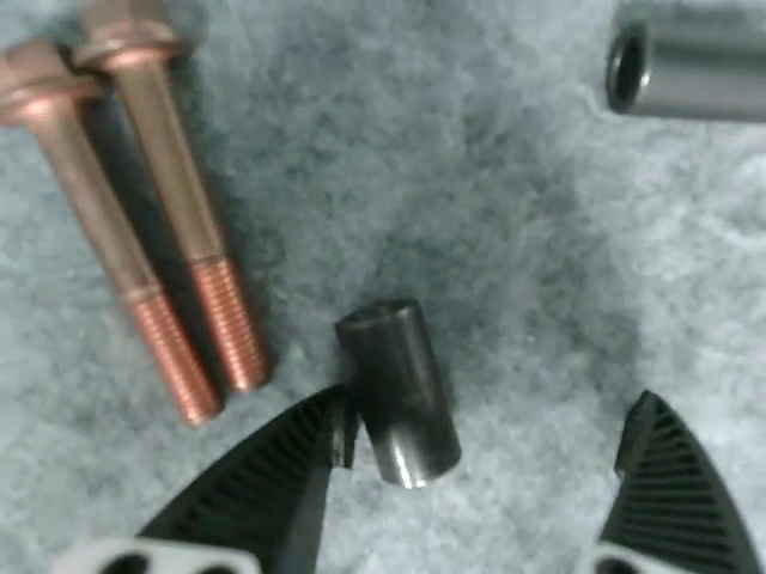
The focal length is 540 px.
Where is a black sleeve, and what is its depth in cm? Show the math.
Position in the image: (397, 392)
Opposite edges: (368, 305), (428, 480)
Apparent size = sqrt((428 - 368)^2 + (480 - 305)^2) = 185 px
Actual size ≈ 3.8 cm
Depth = focal length * actual size / apparent size = 540 * 3.8 / 185 = 11.1 cm
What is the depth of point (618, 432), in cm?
12.6
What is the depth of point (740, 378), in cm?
12.7
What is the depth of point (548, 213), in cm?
11.5
